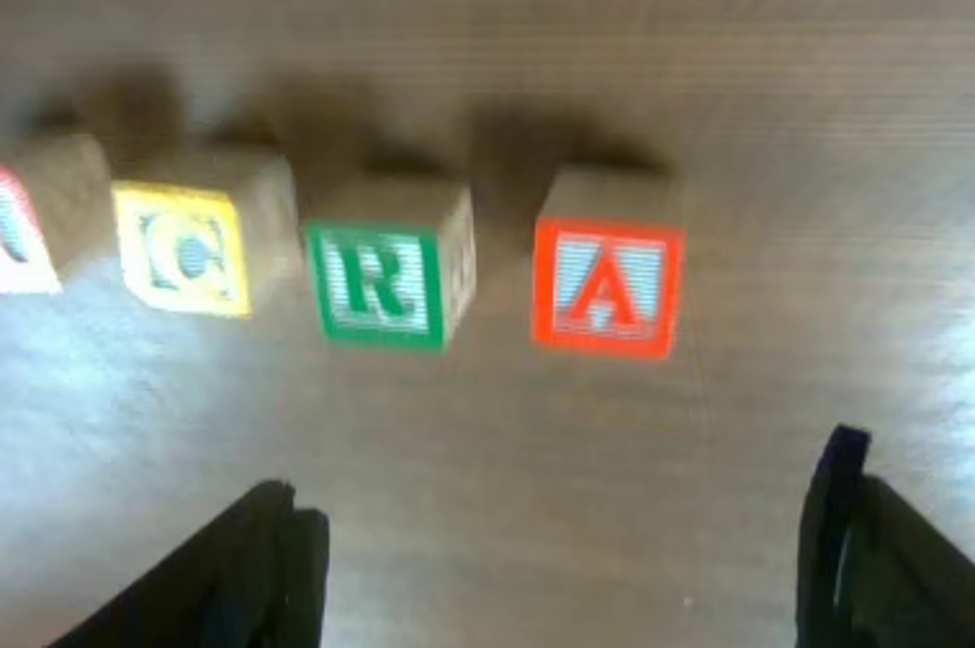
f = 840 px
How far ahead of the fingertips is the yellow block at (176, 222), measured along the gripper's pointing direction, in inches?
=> approx. 3.8 in
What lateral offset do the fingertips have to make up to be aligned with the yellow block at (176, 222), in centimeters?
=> 7.6 cm left
